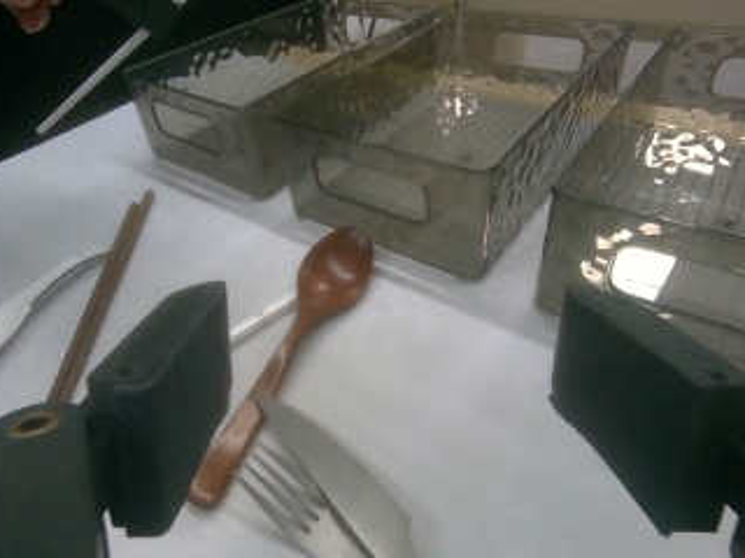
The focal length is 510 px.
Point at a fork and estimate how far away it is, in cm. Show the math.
Location: (296, 505)
Endpoints: (284, 530), (320, 494)
Span in the image = √((320 - 284)² + (530 - 494)²) = 51 px
True span ≈ 2.0 cm
Depth = focal length · true span / span in the image = 510 · 2.0 / 51 = 20.0 cm
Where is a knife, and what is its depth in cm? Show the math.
Location: (373, 512)
Endpoints: (322, 487), (354, 460)
Span in the image = √((354 - 322)² + (487 - 460)²) = 42 px
True span ≈ 1.7 cm
Depth = focal length · true span / span in the image = 510 · 1.7 / 42 = 20.6 cm
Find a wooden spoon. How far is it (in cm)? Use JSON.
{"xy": [334, 270], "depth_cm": 29.6}
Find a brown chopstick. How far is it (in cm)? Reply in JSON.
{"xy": [119, 256], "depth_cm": 35.5}
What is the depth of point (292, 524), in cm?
20.8
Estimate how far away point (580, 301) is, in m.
0.089
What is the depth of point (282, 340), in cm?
27.4
